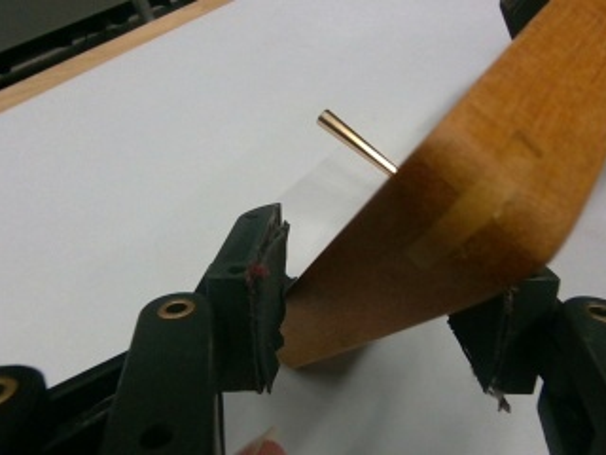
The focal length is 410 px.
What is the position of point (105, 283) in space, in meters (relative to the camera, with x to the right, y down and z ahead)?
(-0.087, 0.025, 0.186)

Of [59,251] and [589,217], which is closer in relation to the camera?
[589,217]

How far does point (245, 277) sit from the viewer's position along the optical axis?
0.074 metres

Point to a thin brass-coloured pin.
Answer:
(355, 141)

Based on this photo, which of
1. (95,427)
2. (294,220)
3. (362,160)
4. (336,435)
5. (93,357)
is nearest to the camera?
(95,427)

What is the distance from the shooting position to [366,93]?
0.866 ft

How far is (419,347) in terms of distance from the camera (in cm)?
14.6

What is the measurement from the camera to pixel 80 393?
0.207 ft

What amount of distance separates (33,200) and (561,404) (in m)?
0.256

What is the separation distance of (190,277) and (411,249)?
13.8cm

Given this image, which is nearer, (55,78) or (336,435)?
(336,435)

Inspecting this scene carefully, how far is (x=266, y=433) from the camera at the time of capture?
0.440 feet

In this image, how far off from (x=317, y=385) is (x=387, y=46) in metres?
0.257

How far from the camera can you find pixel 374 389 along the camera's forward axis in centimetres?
13.9

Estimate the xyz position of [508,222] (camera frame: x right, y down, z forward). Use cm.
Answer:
(2.6, -0.1, 5.1)

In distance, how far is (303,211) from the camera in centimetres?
20.0

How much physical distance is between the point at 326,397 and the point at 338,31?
0.946ft

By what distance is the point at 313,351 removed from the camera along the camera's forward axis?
4.36 inches
